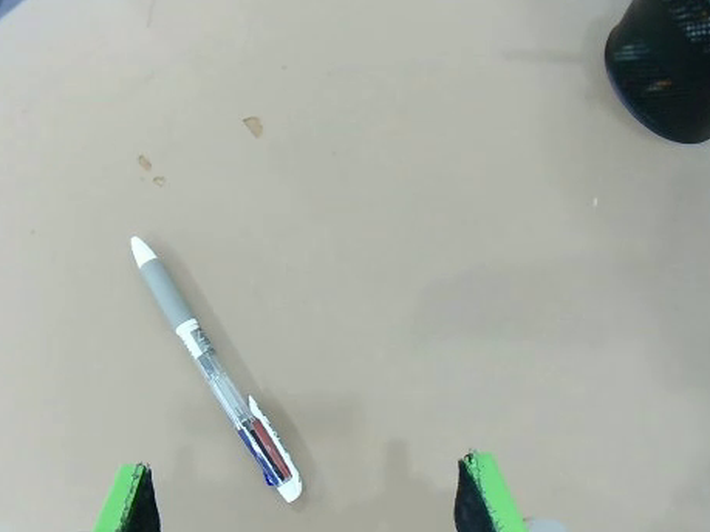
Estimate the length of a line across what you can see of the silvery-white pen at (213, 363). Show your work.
True span ≈ 14.0 cm
Edge pixels: (137, 237), (296, 500)
Apparent span = √((296 - 137)² + (500 - 237)²) = 307 px
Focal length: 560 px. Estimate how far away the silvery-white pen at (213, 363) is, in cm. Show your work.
Depth = focal length × true span / apparent span = 560 × 14.0 / 307 = 25.5 cm
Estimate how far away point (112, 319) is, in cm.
26.2
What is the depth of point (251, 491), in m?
0.243
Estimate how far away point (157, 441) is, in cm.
25.1
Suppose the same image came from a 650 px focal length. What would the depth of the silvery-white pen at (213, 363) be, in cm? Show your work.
Depth = focal length × true span / apparent span = 650 × 14.0 / 307 = 29.6 cm
